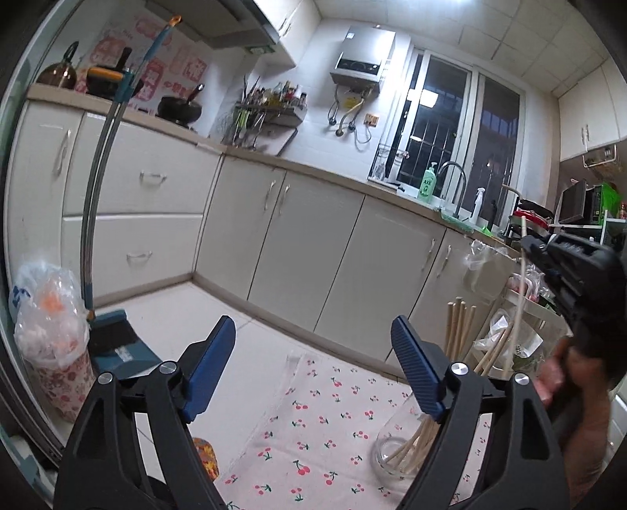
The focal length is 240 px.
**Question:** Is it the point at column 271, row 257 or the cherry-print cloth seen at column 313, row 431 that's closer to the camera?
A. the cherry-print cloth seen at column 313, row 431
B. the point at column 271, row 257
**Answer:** A. the cherry-print cloth seen at column 313, row 431

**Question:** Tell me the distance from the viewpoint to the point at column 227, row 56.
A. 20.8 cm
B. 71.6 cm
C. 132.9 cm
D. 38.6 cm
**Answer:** C. 132.9 cm

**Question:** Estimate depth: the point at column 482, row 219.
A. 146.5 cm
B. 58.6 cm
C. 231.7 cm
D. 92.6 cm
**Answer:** A. 146.5 cm

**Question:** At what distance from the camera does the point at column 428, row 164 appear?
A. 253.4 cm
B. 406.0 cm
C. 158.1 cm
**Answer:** C. 158.1 cm

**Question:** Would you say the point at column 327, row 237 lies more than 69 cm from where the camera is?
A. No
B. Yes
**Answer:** B. Yes

